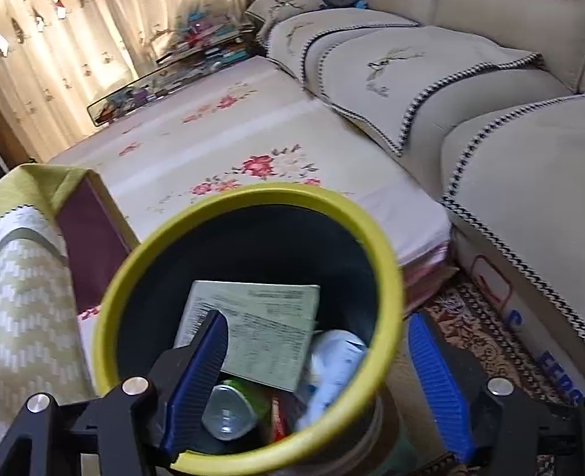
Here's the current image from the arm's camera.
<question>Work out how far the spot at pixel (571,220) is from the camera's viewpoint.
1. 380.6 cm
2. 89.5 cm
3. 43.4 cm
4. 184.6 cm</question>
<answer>3</answer>
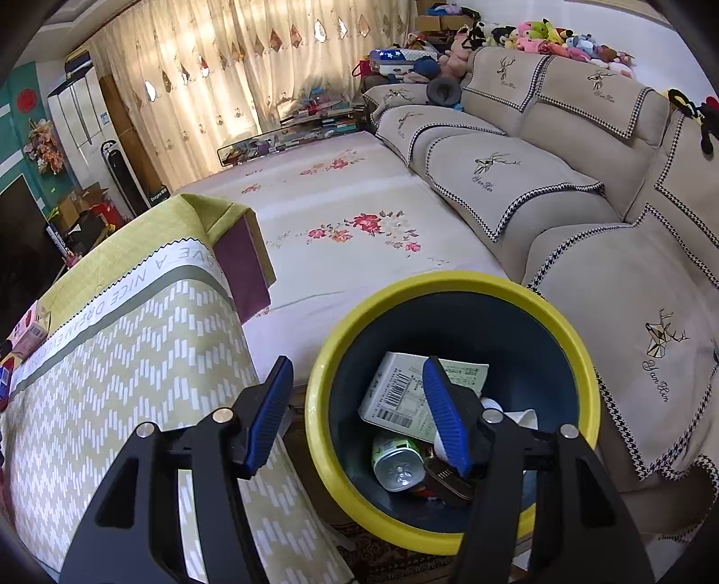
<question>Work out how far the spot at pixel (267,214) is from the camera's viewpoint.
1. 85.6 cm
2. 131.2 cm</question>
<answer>2</answer>
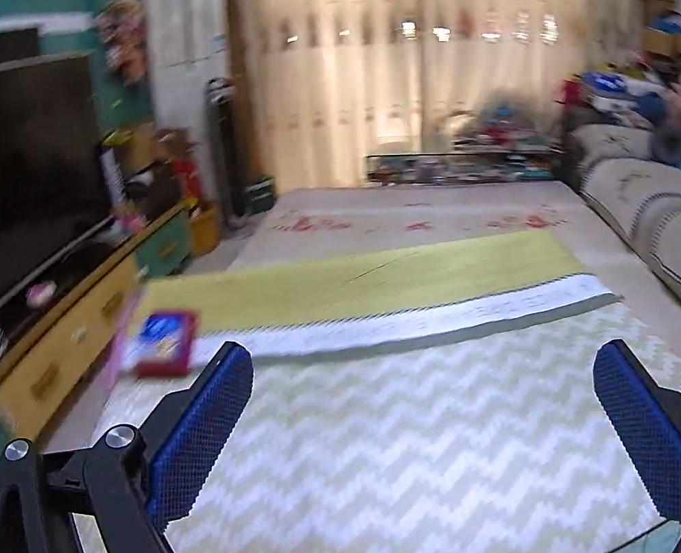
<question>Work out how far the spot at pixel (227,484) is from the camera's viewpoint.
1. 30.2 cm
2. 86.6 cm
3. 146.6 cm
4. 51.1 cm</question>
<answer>1</answer>
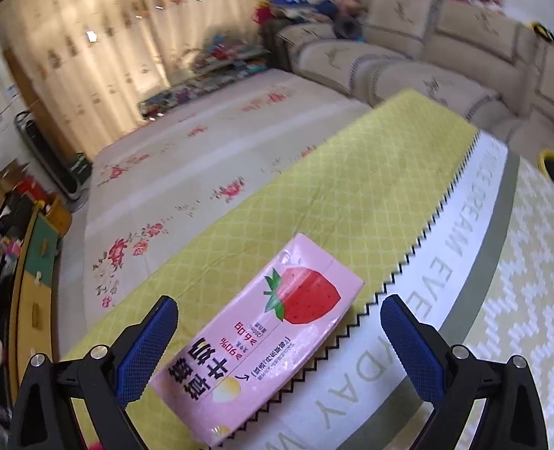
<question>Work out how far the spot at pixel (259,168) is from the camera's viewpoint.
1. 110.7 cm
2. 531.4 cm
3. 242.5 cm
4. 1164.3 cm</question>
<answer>1</answer>
